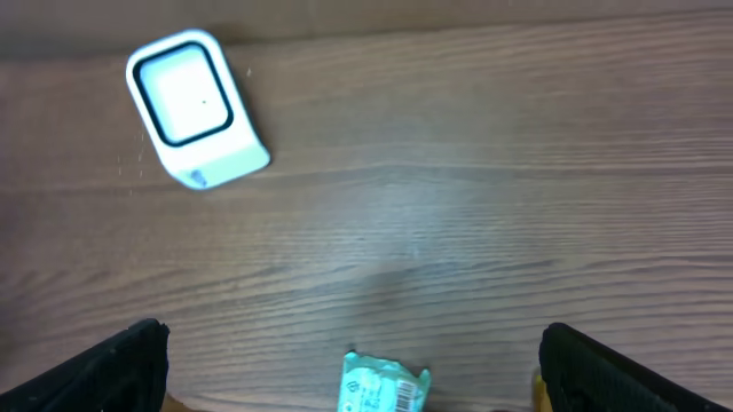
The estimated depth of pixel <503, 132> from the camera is 37.7 cm.
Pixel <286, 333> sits 35.9 cm from the camera.
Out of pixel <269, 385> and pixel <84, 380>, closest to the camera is pixel <84, 380>.
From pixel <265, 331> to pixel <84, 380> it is 31.1 cm.
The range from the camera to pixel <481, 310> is 34.7 cm.
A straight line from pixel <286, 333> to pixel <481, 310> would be 18.7 cm long.
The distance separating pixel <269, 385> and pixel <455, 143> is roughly 29.8 cm.
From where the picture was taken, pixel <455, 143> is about 37.9 cm away.
